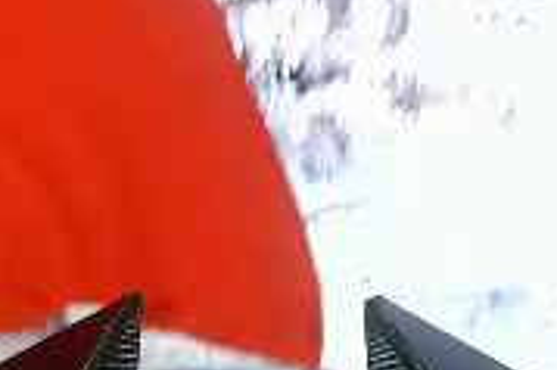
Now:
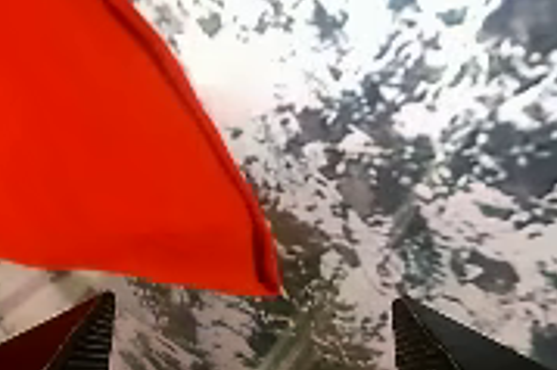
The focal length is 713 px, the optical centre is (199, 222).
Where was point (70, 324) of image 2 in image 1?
on the gripper
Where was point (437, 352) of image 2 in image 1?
on the gripper
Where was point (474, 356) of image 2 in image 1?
on the gripper
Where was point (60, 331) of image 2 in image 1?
on the gripper
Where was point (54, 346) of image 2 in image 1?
on the gripper
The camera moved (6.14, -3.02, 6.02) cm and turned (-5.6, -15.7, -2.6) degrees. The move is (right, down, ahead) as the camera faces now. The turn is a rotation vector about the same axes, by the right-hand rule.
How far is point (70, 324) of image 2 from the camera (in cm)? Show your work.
Same point in image 1: it moves with the camera, so can't triangulate
Depth ≈ 15.4 cm
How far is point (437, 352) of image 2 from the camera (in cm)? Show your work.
Same point in image 1: it moves with the camera, so can't triangulate
Depth ≈ 14.9 cm
